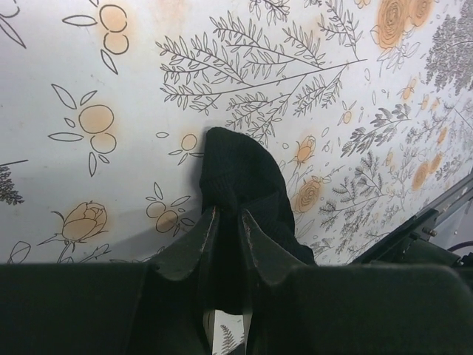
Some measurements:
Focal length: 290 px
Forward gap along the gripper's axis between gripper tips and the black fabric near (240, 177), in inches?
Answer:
about 0.6 in
